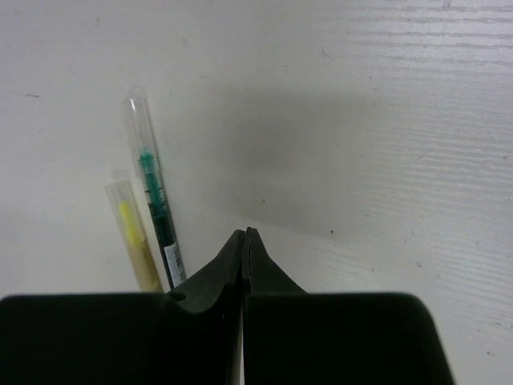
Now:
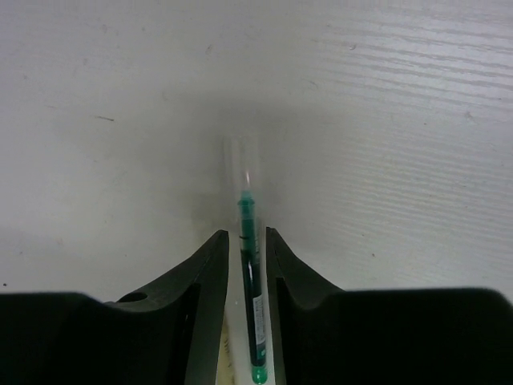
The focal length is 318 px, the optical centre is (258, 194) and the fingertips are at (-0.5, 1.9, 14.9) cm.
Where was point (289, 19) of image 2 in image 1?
out of view
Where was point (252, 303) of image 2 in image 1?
[164, 252]
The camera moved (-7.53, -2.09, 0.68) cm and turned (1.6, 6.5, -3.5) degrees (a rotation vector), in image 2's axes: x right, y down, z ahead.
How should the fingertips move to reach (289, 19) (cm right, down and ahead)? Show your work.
In image 1: out of view, so can't triangulate
Estimated depth ≈ 13.8 cm
Right of the camera = (x - centre x) · depth / focal length = (289 - 258) · 13.8 / 318 = 1.3 cm
Down from the camera = (y - centre y) · depth / focal length = (19 - 194) · 13.8 / 318 = -7.6 cm
Offset = (right, down, depth) - fingertips = (1.3, -7.6, 13.8) - (-0.5, 1.9, 14.9) = (1.8, -9.5, -1.1) cm
If I closed now, would that point be between the fingertips? no
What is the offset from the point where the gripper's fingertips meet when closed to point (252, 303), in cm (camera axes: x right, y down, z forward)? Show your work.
In image 1: (164, 252)
Lens distortion: small
Corrected for the turn = (164, 252) rotated by (-1.6, -6.5, 3.5) degrees = (119, 257)
Shift in x = 119 - 252 = -133 px
Pixels from centre = 119 - 258 = -139 px
Depth = (focal length · move right - pixels from centre · move ahead) / shift = (318 · (-7.53) - (-139) · 0.68) / (-133) = (-2394.54 - (-94.52)) / (-133) = -2300.02 / (-133) = 17.3 cm
Right of the camera = (x - centre x) · depth / focal length = (252 - 258) · 17.3 / 318 = -0.3 cm
Down from the camera = (y - centre y) · depth / focal length = (303 - 194) · 17.3 / 318 = 5.9 cm
Offset = (right, down, depth) - fingertips = (-0.3, 5.9, 17.3) - (-0.5, 1.9, 14.9) = (0.2, 4.0, 2.4) cm
If I closed now, would that point be between the fingertips? no
